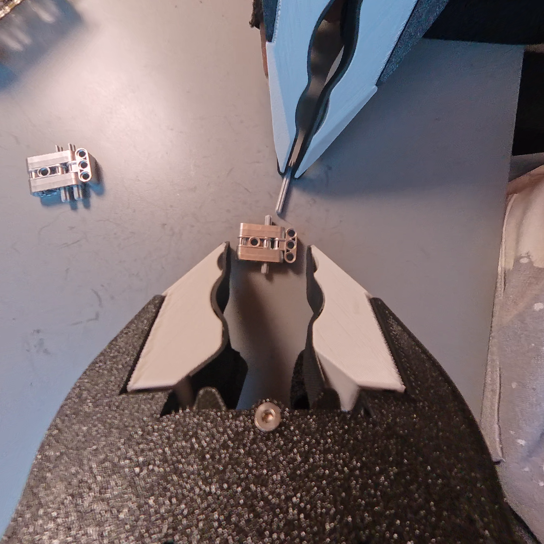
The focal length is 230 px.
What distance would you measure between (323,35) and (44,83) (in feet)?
0.691

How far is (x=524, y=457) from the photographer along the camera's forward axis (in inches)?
4.69

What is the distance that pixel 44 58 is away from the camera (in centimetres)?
16.5

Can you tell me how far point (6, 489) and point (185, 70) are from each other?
28.7 centimetres

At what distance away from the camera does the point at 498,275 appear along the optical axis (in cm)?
16.0

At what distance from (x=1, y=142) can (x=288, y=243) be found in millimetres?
206

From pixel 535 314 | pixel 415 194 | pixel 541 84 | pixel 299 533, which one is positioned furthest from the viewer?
pixel 541 84

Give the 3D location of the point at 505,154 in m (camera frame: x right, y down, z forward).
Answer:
(0.178, -0.090, 0.174)

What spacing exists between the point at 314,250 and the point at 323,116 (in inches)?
3.10

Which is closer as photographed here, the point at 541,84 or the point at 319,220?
the point at 319,220

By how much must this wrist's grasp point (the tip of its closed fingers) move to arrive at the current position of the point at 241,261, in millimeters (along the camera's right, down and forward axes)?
(-21, 7, 1)

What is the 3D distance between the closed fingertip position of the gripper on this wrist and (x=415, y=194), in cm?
11.4

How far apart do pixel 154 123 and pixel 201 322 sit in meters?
0.160

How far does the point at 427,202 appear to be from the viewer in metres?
0.166

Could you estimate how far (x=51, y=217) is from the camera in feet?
0.491

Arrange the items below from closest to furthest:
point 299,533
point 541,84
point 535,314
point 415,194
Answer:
1. point 299,533
2. point 535,314
3. point 415,194
4. point 541,84

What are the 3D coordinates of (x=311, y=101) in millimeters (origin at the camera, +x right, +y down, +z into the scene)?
(30, -130, 174)

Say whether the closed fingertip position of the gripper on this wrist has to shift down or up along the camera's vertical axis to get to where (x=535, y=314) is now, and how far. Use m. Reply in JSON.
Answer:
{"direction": "down", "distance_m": 0.037}

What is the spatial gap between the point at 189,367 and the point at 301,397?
0.101 metres

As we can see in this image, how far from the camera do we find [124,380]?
0.063 m

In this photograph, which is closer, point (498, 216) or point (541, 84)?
point (498, 216)

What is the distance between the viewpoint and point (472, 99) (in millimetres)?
180

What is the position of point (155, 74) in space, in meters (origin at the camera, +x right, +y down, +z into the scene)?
(-0.086, -0.146, 0.168)

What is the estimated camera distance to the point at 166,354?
0.070 meters

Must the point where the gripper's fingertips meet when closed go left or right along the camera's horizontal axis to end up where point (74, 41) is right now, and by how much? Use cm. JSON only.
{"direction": "left", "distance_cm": 14.5}

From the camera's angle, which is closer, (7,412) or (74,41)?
(7,412)

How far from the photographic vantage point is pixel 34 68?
163mm
